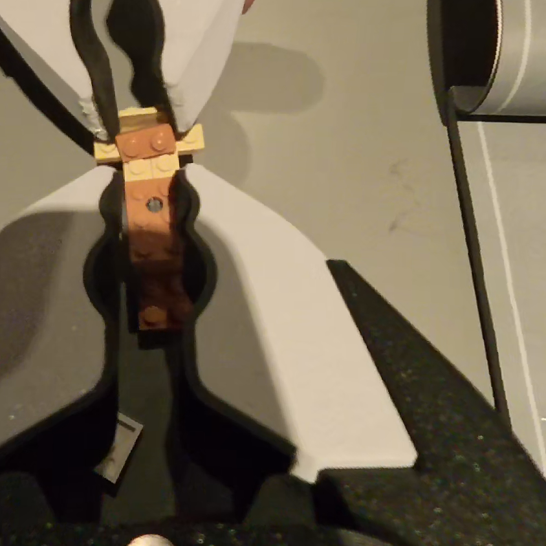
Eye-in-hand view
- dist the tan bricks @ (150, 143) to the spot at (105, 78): 22 millimeters
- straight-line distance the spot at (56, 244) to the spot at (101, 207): 16 millimeters
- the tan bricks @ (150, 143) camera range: 140 millimeters
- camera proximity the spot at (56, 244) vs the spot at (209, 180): the spot at (56, 244)
